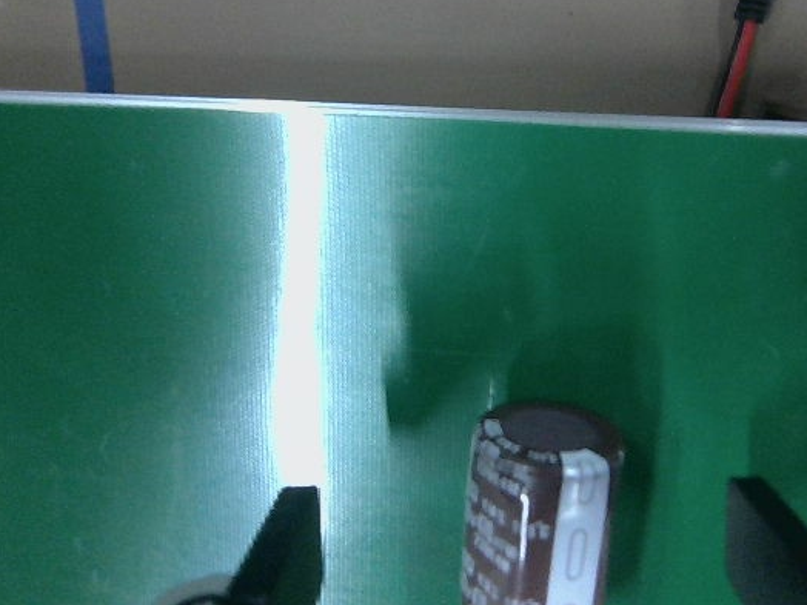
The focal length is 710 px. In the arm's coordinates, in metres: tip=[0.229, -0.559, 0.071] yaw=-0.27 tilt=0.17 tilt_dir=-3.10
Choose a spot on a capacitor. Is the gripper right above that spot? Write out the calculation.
Capacitor: at (545, 459)
Going straight down, the gripper lands at: (519, 499)
Offset right in the image: about 0.007 m
Offset up in the image: about 0.022 m
Image right, in the arm's axes = (cos(yaw), sin(yaw)) = (cos(-0.27), sin(-0.27)) = (0.964, -0.267)
Image up, in the arm's axes = (-sin(yaw), cos(yaw)) = (0.267, 0.964)
Move = offset right * image right + offset up * image up = 0.007 * (0.964, -0.267) + 0.022 * (0.267, 0.964) = (0.013, 0.019) m
Target = tip + move = (0.229, -0.559) + (0.013, 0.019) = (0.242, -0.540) m
Length of the move = sqrt(0.013^2 + 0.019^2) = 0.023 m
Lined up (within 0.02 m)? 0.023 >= 0.02, so no
